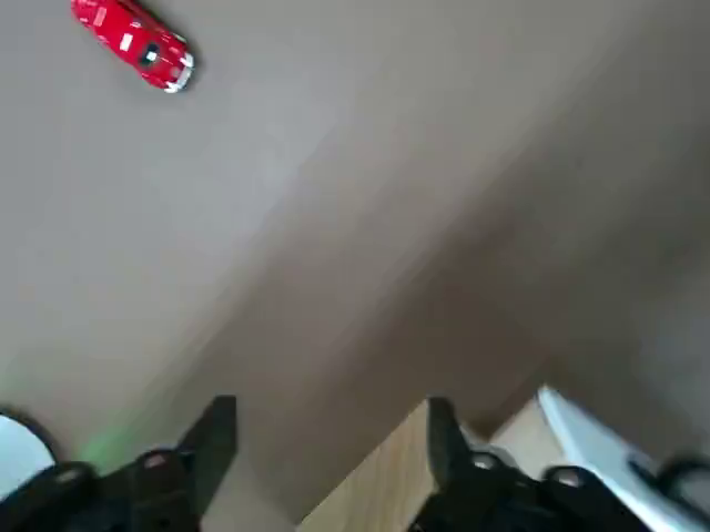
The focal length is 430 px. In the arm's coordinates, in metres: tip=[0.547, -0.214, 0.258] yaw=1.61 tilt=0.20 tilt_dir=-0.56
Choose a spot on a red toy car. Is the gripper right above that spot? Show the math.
Red toy car: pixel (122, 24)
Spot straight below the gripper: (383, 247)
Offset right in the picture ~ -0.209 m
Offset up in the picture ~ 0.187 m
Picture right, in the arm's axes = (cos(yaw), sin(yaw)) = (cos(1.61), sin(1.61)) = (-0.039, 0.999)
Picture up, in the arm's axes = (-sin(yaw), cos(yaw)) = (-0.999, -0.039)
Move = offset right * picture right + offset up * picture up = -0.209 * (-0.039, 0.999) + 0.187 * (-0.999, -0.039) = (-0.179, -0.216) m
Goal = tip + move = (0.547, -0.214) + (-0.179, -0.216) = (0.368, -0.430) m
Distance to move = sqrt((-0.179)**2 + (-0.216)**2) = 0.281 m
Lined up (within 0.02 m)? 0.281 >= 0.02, so no
